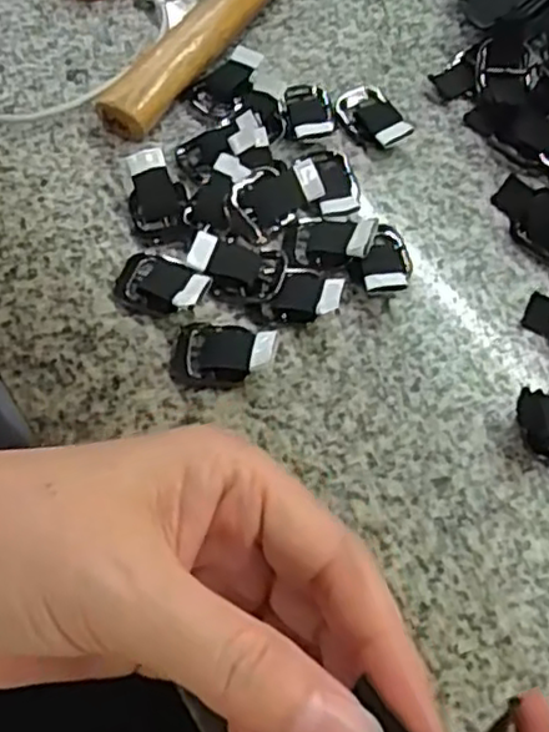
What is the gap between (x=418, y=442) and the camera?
282 mm

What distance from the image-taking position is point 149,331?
0.303m

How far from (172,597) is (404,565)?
11.1 centimetres

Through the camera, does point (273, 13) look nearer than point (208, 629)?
No

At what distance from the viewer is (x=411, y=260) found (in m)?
0.317

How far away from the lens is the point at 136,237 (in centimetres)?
32.5

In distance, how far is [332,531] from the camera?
195 millimetres

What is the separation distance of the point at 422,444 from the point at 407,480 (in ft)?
0.048

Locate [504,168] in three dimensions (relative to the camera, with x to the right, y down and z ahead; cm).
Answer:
(10.1, -8.7, 34.1)

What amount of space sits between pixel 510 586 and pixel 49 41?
12.61 inches

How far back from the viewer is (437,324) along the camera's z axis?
304 millimetres

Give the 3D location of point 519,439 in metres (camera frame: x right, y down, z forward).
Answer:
(0.087, 0.026, 0.282)

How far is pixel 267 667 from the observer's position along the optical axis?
0.169m

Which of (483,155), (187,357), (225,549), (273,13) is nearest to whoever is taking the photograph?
(225,549)

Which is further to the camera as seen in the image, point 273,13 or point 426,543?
point 273,13

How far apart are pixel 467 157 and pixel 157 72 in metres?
0.143

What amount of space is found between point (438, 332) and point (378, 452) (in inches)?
2.16

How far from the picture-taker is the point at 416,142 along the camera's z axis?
347 millimetres

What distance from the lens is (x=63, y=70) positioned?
37.1cm

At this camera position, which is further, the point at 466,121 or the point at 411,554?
the point at 466,121

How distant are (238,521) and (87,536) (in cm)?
3.8

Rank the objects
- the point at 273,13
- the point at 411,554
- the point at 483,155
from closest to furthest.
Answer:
the point at 411,554 → the point at 483,155 → the point at 273,13

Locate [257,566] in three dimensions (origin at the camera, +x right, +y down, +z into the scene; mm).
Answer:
(-4, 51, 206)
